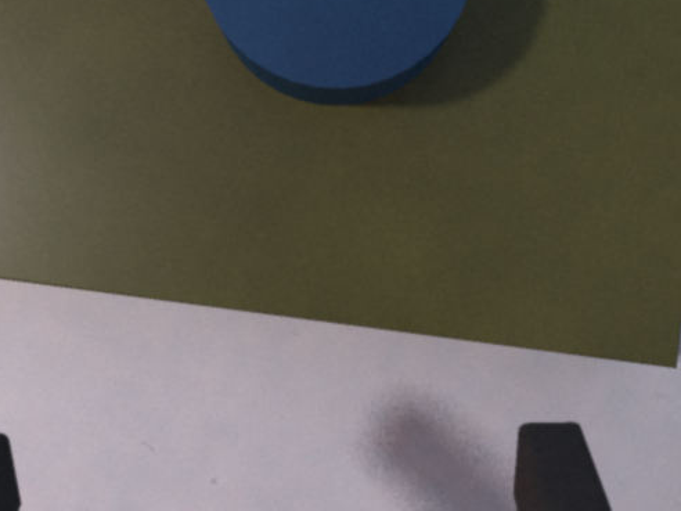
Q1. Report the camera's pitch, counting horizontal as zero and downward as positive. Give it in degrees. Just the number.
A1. 89

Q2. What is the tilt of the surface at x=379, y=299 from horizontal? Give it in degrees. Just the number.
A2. 0

